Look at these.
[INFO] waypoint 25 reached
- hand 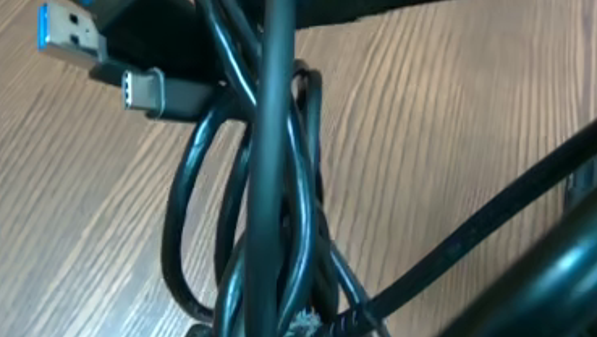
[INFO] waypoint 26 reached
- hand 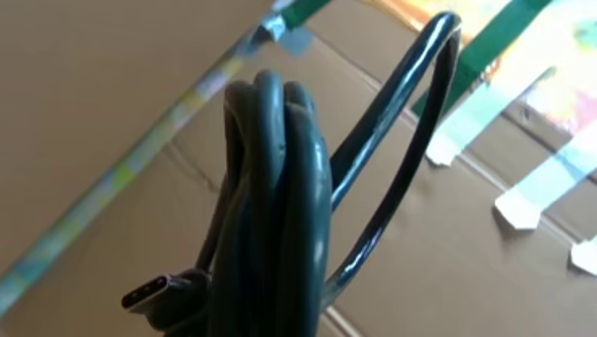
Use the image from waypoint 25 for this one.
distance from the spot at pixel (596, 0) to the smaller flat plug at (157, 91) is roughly 641mm
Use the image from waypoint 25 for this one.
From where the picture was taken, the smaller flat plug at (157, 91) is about 128mm away.
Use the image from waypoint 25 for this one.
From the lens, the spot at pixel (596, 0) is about 621mm away.
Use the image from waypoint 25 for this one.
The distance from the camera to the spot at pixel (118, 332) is 380mm.
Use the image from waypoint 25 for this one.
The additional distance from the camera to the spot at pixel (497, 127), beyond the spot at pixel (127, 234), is 86mm.
